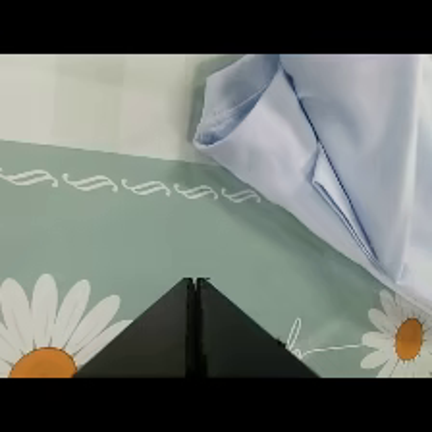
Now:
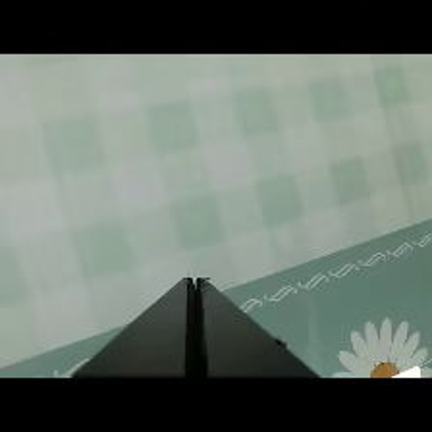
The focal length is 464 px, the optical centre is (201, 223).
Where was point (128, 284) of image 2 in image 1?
[221, 115]
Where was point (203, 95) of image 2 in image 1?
out of view
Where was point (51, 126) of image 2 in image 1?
out of view
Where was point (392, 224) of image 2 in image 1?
out of view
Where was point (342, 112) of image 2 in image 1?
out of view
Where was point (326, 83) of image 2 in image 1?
out of view
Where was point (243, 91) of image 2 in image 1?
out of view
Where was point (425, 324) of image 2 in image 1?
out of view
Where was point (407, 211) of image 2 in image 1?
out of view
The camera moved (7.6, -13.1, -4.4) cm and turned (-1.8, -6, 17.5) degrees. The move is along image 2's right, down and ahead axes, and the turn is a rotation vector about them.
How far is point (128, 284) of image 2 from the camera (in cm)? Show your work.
Match in image 1: (221, 115)
Lens distortion: small
With the camera's turn undone = (221, 115) rotated by (1.8, 6, -17.5) degrees = (233, 91)
Disparity in y = 91 - 284 = -193 px
Pixels from centre = 91 - 223 = -132 px
Depth = (focal length * move down - pixels from centre * move ahead) / disparity = (464 * (-13.1) - (-132) * (-4.4)) / (-193) = (-6078.4 - 580.8) / (-193) = -6659.2 / (-193) = 34.5 cm
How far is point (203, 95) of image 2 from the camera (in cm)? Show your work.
Match in image 1: out of view, so can't triangulate
Depth ~ 37.5 cm
